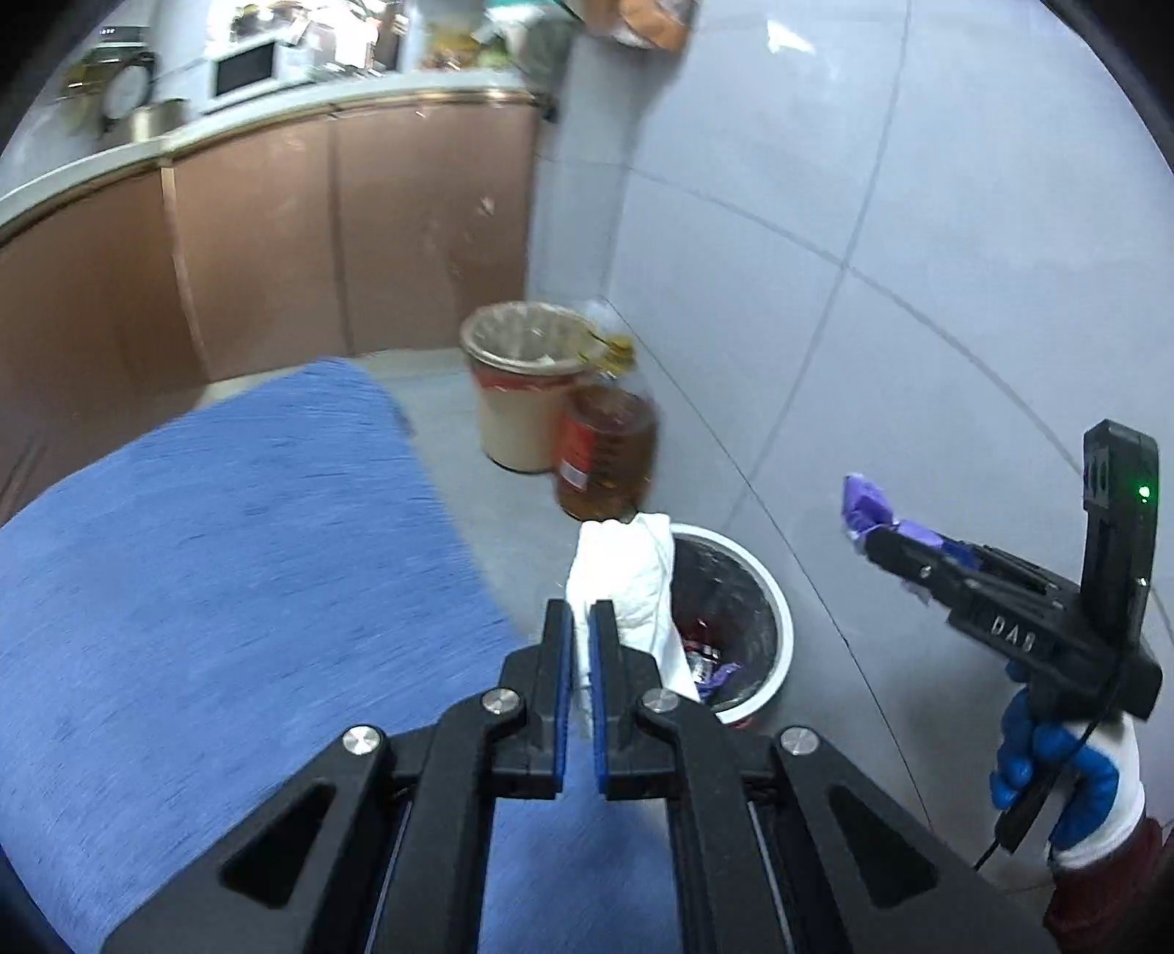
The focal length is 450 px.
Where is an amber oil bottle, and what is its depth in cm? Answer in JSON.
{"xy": [606, 456], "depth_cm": 76.0}
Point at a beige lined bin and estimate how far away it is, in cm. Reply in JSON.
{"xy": [522, 390], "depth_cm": 76.8}
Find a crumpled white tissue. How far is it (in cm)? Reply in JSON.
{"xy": [632, 580], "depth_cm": 13.2}
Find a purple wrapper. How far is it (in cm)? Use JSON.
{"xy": [866, 507], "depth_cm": 19.5}
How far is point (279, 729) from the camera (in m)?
0.149
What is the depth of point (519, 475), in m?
0.940
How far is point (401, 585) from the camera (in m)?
0.213
